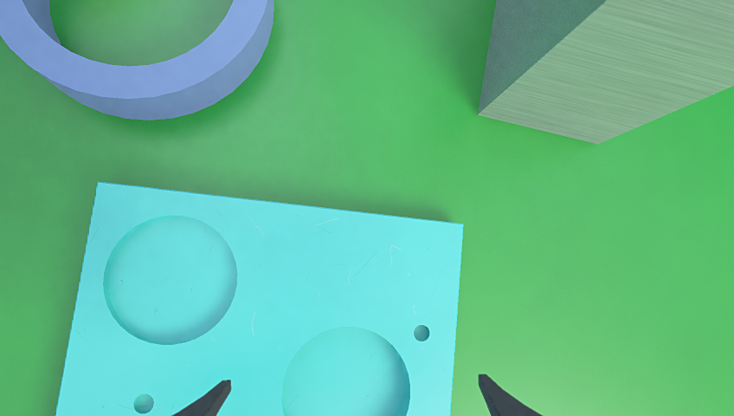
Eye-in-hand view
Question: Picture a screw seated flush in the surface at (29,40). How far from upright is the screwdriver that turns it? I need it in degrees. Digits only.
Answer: 0

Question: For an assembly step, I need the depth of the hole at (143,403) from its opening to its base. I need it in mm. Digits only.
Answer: 3

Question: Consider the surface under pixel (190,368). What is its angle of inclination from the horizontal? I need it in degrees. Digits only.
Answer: 0

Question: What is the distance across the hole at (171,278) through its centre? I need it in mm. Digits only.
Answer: 46

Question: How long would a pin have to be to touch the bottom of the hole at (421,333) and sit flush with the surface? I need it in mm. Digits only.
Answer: 4

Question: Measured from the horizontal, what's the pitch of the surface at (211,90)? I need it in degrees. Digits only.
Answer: 90

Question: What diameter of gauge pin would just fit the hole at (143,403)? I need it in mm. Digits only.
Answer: 7

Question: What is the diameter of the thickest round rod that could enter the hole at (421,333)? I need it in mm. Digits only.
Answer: 6

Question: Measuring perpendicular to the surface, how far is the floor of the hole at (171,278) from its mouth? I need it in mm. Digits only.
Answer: 5

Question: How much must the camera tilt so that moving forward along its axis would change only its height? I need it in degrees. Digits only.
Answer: 11

